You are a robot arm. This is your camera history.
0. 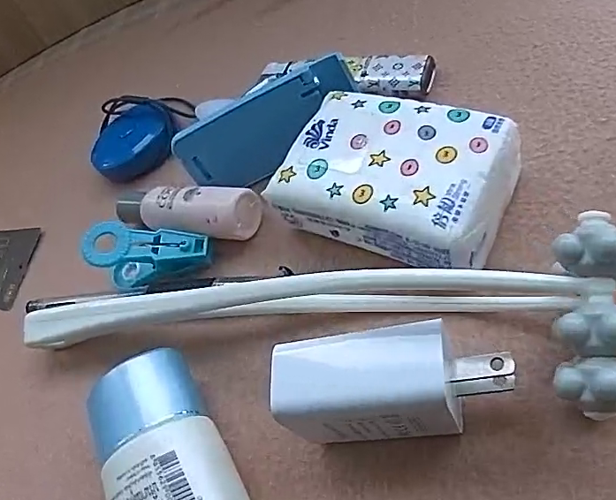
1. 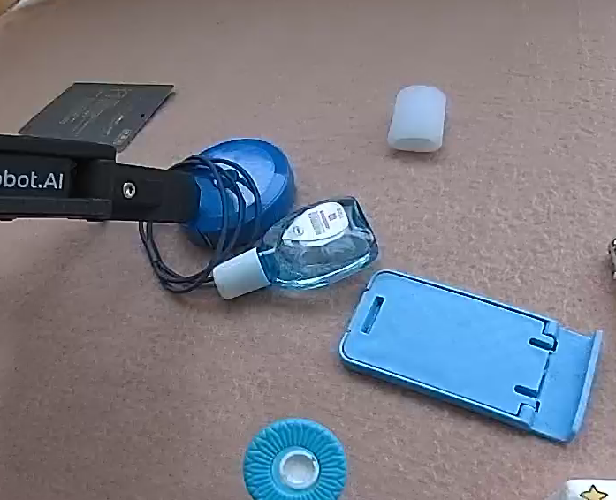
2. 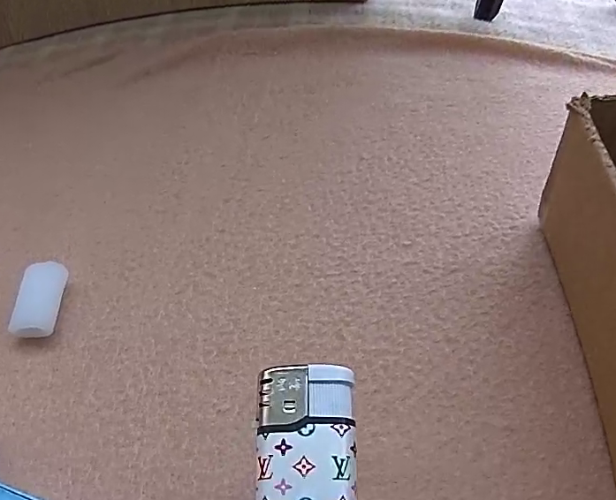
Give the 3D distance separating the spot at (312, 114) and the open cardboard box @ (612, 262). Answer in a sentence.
The spot at (312, 114) and the open cardboard box @ (612, 262) sit about 166 millimetres from each other.

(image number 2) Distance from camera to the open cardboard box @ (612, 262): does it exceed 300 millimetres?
No.

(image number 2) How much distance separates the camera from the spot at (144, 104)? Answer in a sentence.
Relative to the camera, the spot at (144, 104) sits at a depth of 293 millimetres.

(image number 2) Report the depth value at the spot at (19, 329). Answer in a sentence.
Relative to the camera, the spot at (19, 329) sits at a depth of 197 millimetres.

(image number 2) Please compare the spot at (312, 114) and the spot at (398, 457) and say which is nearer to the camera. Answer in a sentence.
Of the spot at (312, 114) and the spot at (398, 457), the shallower in depth is the spot at (398, 457).

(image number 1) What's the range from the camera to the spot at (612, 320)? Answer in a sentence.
The picture puts the spot at (612, 320) at a depth of 158 millimetres.

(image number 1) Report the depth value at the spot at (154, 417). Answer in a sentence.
Looking through the camera, the spot at (154, 417) is about 170 millimetres away.

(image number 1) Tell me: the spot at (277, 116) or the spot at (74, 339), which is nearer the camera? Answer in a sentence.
Between the spot at (277, 116) and the spot at (74, 339), the one that comes first in depth is the spot at (74, 339).

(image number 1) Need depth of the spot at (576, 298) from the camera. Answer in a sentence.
The distance from the camera to the spot at (576, 298) is 165 millimetres.

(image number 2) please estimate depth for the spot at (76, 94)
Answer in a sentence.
Seen from the camera, the spot at (76, 94) lies at a depth of 315 millimetres.

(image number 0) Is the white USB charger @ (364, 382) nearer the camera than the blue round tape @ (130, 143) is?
Yes.

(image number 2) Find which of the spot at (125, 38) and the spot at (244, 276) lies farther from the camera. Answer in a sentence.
Of the spot at (125, 38) and the spot at (244, 276), the more distant from the viewpoint is the spot at (125, 38).

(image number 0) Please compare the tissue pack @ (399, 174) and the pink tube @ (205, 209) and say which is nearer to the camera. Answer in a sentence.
For the tissue pack @ (399, 174) versus the pink tube @ (205, 209), closer to the camera is the tissue pack.

